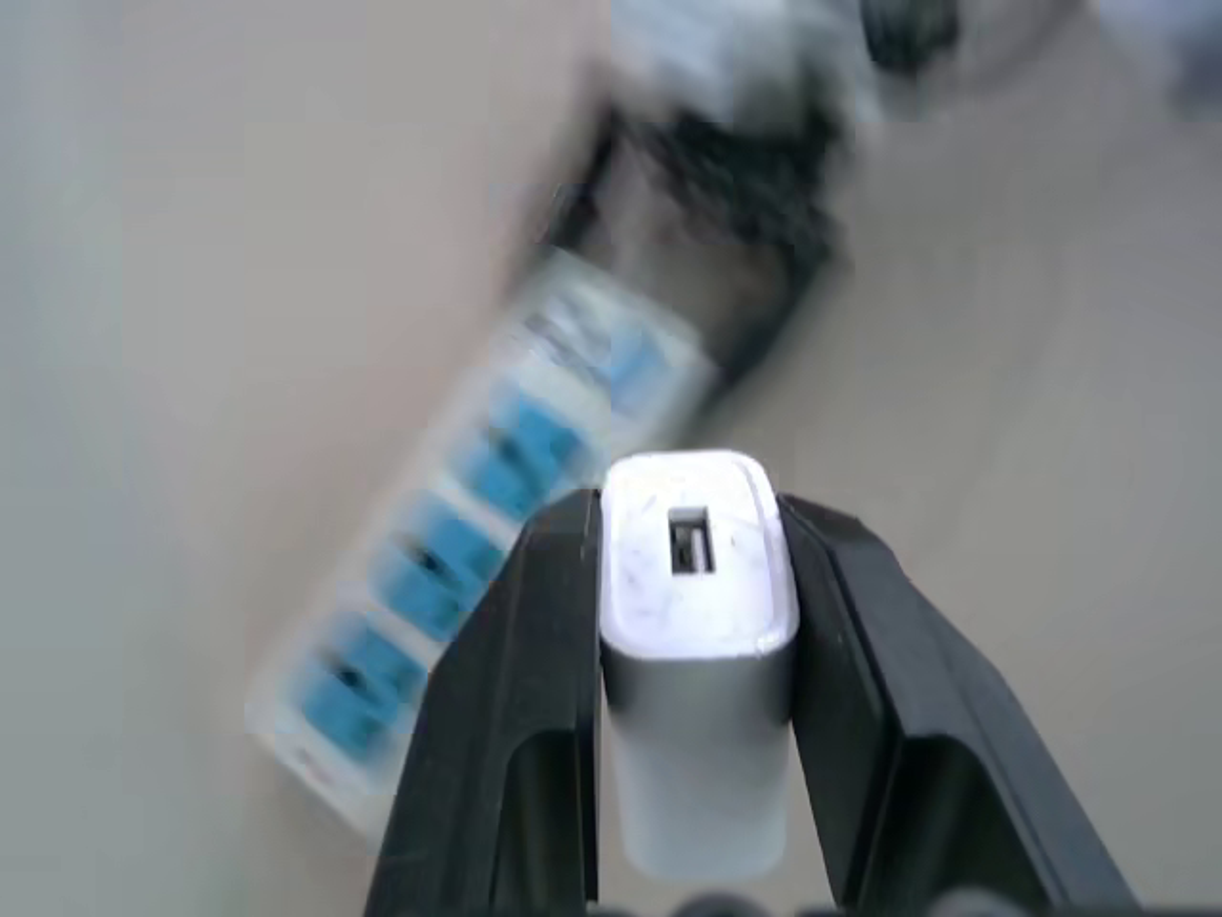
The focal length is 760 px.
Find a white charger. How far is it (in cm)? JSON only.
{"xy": [697, 600], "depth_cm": 8.2}
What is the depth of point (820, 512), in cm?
9.2
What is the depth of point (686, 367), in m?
0.223
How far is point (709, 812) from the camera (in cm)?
9.4
